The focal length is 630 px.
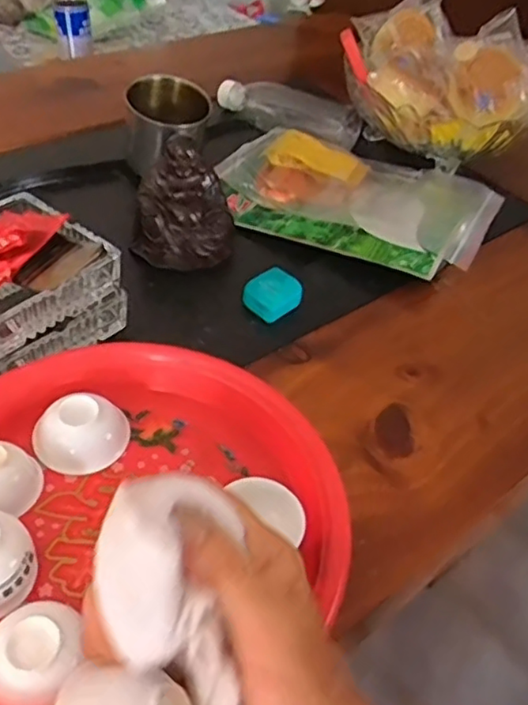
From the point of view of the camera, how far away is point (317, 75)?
0.967 meters

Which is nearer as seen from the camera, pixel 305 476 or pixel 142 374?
pixel 305 476

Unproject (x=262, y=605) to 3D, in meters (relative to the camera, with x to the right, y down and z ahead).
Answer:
(-0.001, 0.086, 0.216)

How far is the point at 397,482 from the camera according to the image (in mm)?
423

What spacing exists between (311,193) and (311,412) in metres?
0.287

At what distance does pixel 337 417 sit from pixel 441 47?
1.618ft

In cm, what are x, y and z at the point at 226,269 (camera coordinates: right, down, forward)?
(-3.5, -7.7, 58.4)

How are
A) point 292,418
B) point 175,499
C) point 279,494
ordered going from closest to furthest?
point 175,499
point 279,494
point 292,418

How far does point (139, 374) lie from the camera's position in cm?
44.9

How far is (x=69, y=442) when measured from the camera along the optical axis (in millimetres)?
399

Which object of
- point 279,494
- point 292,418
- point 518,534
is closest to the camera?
point 279,494

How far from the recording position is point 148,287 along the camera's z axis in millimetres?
556

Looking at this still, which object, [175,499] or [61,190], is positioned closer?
[175,499]

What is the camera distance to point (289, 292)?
532 millimetres

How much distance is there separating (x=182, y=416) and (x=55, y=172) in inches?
14.00

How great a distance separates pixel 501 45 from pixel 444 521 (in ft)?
1.562

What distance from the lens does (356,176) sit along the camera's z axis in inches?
26.69

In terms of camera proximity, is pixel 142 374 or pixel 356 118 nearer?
pixel 142 374

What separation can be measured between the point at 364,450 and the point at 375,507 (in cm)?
4.4

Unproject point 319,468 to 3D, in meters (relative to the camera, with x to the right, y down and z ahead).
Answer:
(0.034, 0.072, 0.396)

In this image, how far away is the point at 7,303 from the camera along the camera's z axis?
0.458m

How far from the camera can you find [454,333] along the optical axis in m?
0.550

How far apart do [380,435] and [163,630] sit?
272 millimetres
